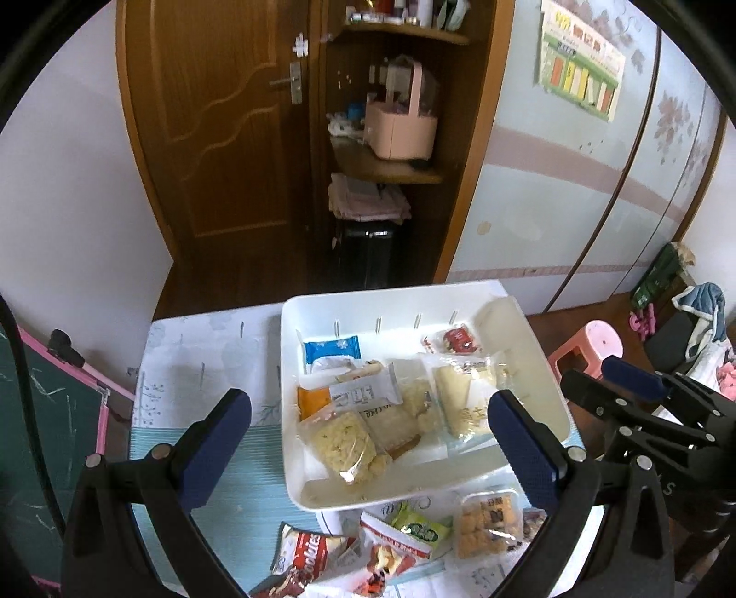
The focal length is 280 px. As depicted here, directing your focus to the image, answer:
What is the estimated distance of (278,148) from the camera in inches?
41.78

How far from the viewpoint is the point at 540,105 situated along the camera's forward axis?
490mm

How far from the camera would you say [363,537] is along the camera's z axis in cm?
20.9

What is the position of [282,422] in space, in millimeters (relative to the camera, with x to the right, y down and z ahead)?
(-78, 103, 242)

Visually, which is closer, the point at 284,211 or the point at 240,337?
the point at 240,337

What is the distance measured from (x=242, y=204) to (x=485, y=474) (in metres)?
1.425

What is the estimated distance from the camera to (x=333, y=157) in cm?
112.0

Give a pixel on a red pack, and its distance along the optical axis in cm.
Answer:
[458,339], 38.4 cm

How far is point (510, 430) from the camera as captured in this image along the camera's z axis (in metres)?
0.086

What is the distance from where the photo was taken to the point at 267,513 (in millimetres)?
252

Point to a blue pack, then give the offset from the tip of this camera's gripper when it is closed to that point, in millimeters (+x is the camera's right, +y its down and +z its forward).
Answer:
[331,351], offset (-44, 17, 236)

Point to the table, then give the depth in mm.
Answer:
(203, 368), 362 mm

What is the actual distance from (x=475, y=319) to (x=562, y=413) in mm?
210

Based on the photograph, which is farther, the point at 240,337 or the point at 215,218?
the point at 215,218

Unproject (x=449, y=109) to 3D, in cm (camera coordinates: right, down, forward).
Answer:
(22.5, -54.6, 59.4)

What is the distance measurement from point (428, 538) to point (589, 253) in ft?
4.533

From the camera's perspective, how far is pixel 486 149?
59.8 centimetres

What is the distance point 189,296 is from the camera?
1.264 m

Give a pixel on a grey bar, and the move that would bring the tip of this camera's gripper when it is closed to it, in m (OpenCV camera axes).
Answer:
(366, 393), offset (0.001, 0.061, 0.191)

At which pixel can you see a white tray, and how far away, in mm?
[295,479], 224 mm

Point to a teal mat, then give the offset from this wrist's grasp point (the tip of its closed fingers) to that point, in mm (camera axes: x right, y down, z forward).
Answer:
(239,502), offset (-149, 191, 125)

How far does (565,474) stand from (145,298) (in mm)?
1487

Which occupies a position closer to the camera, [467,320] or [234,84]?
[467,320]
